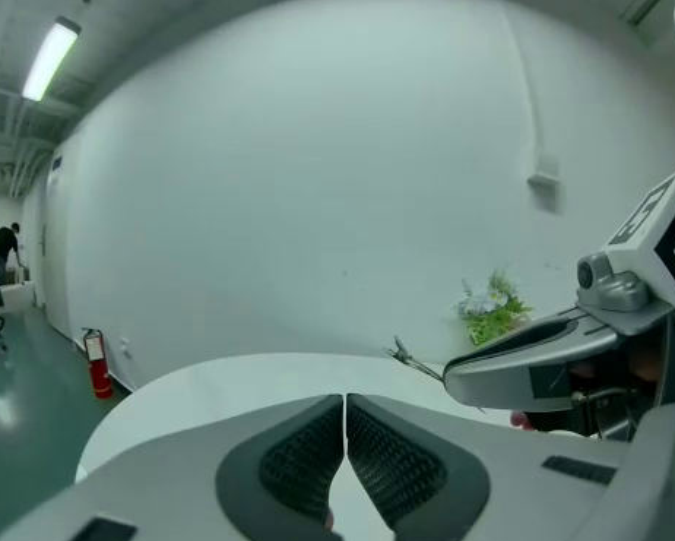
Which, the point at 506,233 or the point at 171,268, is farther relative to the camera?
the point at 171,268

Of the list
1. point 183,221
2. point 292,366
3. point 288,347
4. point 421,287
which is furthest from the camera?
point 183,221

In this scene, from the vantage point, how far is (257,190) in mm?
703

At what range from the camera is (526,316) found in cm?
39.6

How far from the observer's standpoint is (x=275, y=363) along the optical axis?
0.500 m

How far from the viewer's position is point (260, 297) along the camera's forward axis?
71.4 cm

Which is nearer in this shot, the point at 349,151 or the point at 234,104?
the point at 349,151

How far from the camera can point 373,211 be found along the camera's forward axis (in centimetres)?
60.7

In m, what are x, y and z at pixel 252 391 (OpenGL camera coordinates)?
(-0.169, -0.233, -0.380)

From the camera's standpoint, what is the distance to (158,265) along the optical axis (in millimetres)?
861

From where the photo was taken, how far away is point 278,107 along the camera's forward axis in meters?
0.677

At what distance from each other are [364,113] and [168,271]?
0.971m

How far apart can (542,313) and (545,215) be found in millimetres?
278

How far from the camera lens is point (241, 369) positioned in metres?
0.451

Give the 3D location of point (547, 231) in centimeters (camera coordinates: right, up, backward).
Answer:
(58.4, 12.1, -47.6)

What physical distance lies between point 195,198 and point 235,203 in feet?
0.733

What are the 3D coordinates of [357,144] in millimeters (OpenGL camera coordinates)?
(56, 375, -612)

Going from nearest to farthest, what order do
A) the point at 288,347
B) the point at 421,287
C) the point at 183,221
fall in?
the point at 421,287 < the point at 288,347 < the point at 183,221

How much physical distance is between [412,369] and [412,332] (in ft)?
0.341

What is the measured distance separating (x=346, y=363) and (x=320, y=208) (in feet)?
1.456

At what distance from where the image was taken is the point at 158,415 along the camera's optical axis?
258 mm

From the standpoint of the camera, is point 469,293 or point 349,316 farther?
point 349,316

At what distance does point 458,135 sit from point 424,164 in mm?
139
